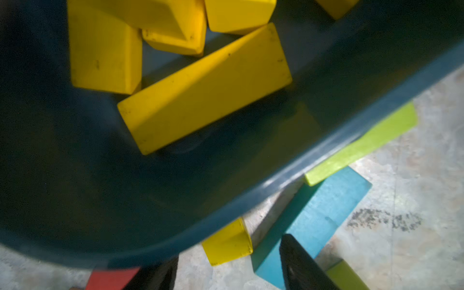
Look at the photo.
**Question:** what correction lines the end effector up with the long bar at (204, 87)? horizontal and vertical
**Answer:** 0.5 inches left; 2.9 inches up

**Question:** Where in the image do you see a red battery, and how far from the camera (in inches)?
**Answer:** red battery not visible

